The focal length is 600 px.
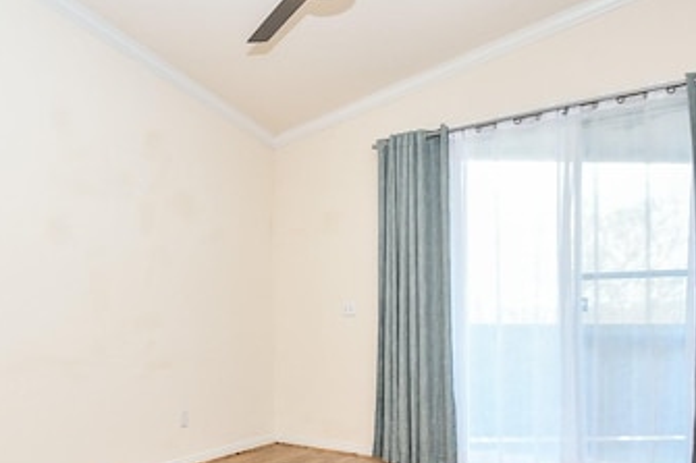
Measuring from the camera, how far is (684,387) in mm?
3582

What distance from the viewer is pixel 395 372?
4.29m

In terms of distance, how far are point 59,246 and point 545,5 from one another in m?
3.11

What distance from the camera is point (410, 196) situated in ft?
14.5

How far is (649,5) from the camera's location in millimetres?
3905

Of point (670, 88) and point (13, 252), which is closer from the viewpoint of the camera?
point (13, 252)

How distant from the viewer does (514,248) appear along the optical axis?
4.11m

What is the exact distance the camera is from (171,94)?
4.19 meters

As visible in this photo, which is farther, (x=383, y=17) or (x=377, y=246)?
(x=377, y=246)

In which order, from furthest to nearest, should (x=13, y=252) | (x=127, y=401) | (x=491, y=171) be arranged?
(x=491, y=171)
(x=127, y=401)
(x=13, y=252)

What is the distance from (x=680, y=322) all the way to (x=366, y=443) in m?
2.10

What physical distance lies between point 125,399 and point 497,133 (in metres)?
2.93

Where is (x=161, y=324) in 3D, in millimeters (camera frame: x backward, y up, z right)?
(-3857, -625, -1260)

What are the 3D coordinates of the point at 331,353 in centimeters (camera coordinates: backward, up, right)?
(-474, -97, -15)

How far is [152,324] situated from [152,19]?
1.90 meters

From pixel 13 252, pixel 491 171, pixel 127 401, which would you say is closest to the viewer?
pixel 13 252

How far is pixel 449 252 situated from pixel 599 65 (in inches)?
52.7

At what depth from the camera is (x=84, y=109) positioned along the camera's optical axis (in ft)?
11.3

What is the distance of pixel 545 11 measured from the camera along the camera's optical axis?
4023 mm

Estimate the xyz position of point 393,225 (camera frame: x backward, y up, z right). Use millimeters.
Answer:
(-4459, 26, 285)

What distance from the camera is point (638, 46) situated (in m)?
3.91

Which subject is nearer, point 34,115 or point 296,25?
point 34,115

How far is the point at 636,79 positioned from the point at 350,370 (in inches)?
100
